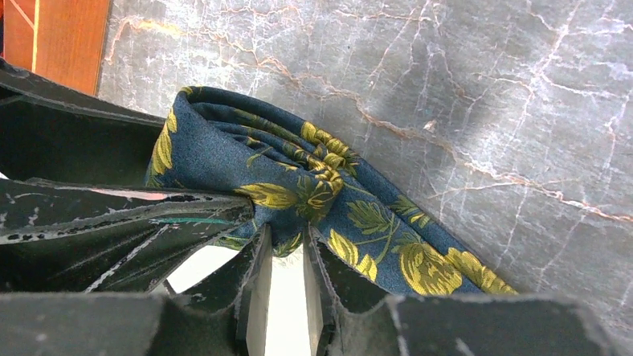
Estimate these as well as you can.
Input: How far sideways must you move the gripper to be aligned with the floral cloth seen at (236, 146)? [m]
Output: left 0.017 metres
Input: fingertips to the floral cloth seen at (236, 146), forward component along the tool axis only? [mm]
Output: 8 millimetres
